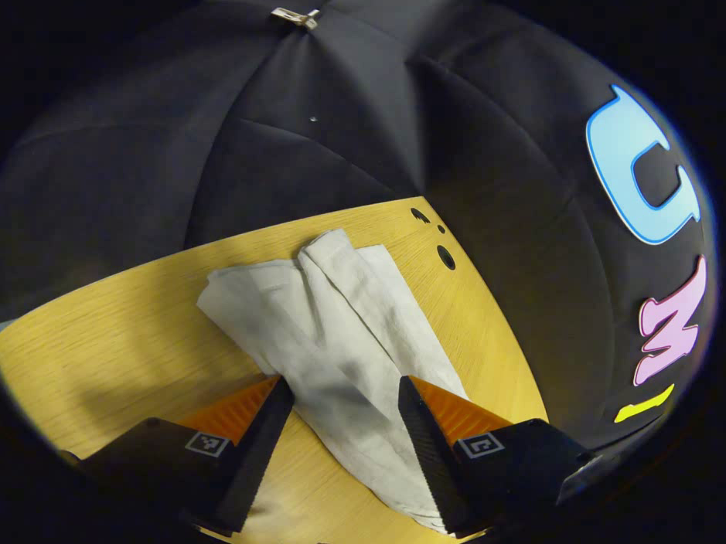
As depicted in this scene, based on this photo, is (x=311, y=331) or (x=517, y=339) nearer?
(x=311, y=331)

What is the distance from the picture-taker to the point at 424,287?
326 mm

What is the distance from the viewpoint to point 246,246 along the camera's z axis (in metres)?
0.156

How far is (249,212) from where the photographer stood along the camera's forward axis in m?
0.516

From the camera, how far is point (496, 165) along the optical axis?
0.403 metres

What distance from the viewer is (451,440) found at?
0.218 feet

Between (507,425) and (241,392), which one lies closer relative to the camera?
(507,425)

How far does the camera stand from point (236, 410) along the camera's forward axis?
0.080 meters

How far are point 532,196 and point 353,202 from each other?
41.5 cm

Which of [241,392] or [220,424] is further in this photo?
[241,392]

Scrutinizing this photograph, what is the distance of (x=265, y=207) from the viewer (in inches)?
20.72

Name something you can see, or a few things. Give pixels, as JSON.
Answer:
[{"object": "wooden table", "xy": [106, 341]}]

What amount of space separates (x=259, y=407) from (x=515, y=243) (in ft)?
1.815

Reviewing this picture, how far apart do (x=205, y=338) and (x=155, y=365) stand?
3.5cm

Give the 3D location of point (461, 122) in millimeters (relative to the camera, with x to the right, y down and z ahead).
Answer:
(208, -348, 393)

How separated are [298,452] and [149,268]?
0.494 feet

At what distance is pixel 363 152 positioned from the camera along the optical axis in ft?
1.647

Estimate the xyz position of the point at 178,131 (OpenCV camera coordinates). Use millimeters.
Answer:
(-315, -285, 273)
